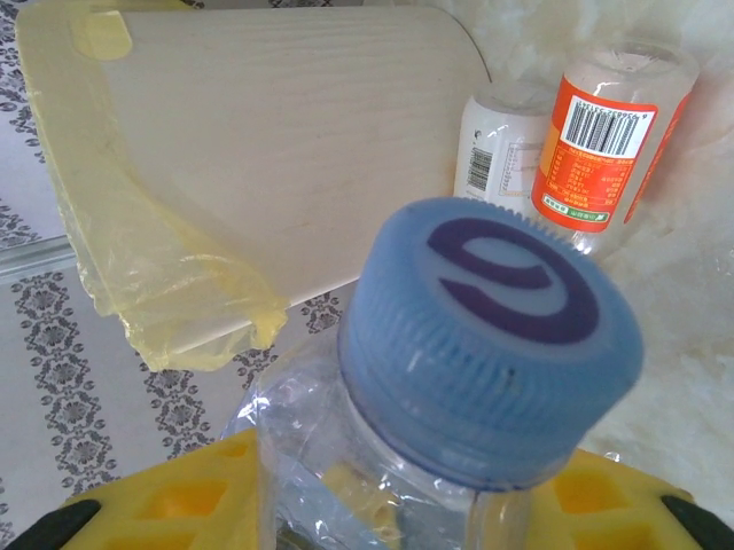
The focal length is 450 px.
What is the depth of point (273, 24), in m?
0.304
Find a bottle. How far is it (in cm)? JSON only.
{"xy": [625, 86], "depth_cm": 20.2}
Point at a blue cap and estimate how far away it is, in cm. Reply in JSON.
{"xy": [490, 344], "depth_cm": 5.9}
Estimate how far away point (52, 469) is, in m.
0.628
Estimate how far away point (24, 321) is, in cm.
67.0
